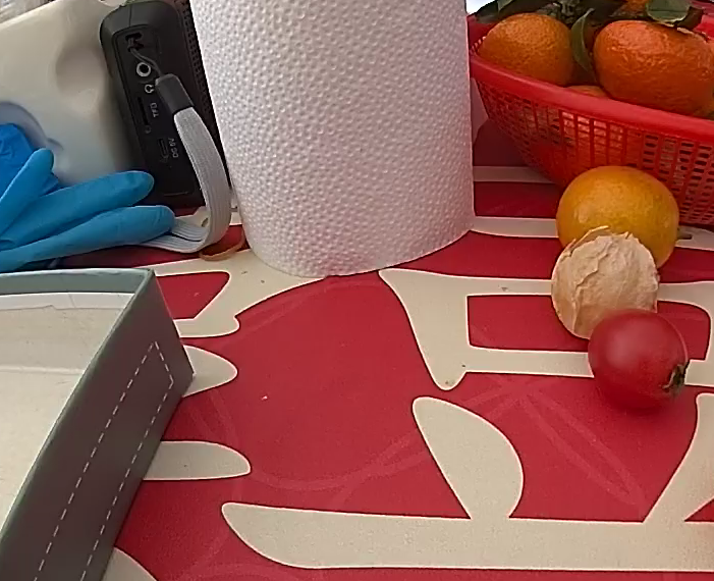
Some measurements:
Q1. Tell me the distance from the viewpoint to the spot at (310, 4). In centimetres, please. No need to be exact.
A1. 14 cm.

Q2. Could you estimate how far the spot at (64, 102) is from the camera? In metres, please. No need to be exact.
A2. 0.22 m.

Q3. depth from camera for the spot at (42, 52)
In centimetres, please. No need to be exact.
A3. 20 cm.

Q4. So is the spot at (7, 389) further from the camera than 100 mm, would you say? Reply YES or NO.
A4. YES.

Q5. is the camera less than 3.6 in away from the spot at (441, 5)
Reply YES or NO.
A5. NO.

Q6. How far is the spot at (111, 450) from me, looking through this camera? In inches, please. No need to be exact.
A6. 5 in.

